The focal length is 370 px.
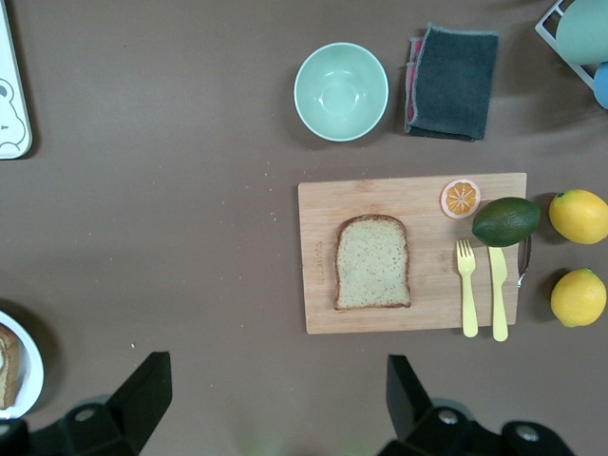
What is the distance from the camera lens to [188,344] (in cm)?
60.6

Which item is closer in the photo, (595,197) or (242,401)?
(595,197)

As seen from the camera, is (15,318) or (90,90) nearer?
(90,90)

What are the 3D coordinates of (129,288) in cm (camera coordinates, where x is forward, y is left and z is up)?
(58.8, 28.4, -9.4)

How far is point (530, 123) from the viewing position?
52.1cm

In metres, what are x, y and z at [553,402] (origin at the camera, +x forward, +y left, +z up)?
(0.615, -0.417, -0.292)

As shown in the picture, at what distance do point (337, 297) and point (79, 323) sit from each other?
0.428 meters

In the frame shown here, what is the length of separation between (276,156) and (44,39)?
36.3 centimetres

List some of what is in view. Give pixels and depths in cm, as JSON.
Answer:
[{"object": "slice", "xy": [371, 261], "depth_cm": 55.2}]

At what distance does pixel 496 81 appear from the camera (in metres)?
0.510

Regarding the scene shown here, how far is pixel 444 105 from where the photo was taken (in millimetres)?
494

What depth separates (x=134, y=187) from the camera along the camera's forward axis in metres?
0.553

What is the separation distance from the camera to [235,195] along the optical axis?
0.552 metres

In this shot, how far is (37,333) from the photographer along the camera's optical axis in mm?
608

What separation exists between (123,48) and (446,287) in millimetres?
585

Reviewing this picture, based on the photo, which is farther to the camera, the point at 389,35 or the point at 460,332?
the point at 460,332

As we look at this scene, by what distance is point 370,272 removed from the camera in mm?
555

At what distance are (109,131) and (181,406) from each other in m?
0.466
